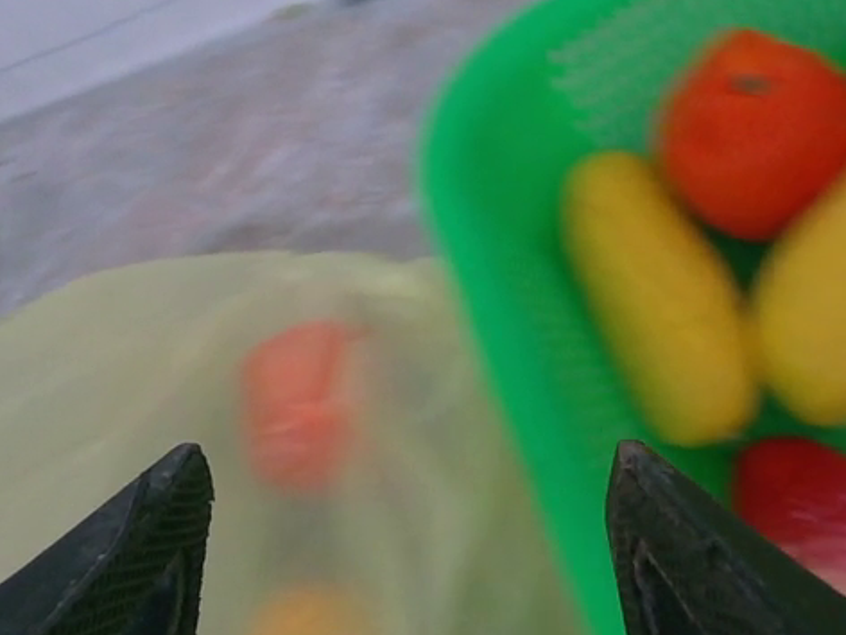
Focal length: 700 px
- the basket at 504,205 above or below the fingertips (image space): above
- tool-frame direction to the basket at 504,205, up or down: down
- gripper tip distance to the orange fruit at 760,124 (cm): 19.8
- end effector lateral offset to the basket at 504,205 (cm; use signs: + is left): -3.7
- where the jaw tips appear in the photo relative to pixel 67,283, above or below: below
